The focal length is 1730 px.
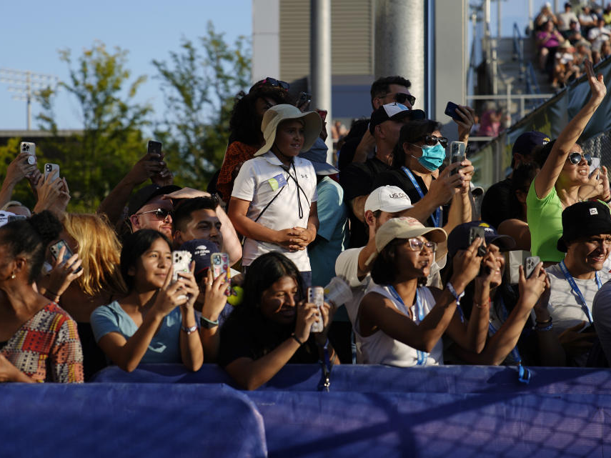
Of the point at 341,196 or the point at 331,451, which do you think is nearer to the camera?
the point at 331,451

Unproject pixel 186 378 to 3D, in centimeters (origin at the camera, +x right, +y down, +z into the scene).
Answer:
(-54, 68, 786)

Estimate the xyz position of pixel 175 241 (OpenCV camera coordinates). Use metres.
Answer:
(-0.73, 0.07, 9.72)

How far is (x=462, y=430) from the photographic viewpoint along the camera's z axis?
7086 millimetres

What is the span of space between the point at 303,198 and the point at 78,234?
2.12 m

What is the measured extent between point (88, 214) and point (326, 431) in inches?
113

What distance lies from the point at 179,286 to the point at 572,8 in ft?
128

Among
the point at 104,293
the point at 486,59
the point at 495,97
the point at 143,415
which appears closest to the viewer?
the point at 143,415

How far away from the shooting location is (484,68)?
4597 centimetres

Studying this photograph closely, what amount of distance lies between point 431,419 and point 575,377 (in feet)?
3.33

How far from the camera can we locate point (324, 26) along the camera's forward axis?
20877 millimetres

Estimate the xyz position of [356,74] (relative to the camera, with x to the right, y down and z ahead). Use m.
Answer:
(1.39, -4.17, 46.82)

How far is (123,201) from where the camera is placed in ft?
40.8

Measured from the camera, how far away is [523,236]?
36.6 feet

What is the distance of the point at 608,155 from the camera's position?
1380 cm

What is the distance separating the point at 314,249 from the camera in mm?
11126

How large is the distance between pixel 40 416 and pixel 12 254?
1052mm

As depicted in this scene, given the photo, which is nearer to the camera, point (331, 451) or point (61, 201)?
point (331, 451)

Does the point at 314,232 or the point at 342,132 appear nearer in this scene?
the point at 314,232

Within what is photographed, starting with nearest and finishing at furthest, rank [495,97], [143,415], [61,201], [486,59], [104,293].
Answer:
1. [143,415]
2. [104,293]
3. [61,201]
4. [495,97]
5. [486,59]

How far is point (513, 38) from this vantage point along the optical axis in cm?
4704

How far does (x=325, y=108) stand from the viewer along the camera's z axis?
20.5m

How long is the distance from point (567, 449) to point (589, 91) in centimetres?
651
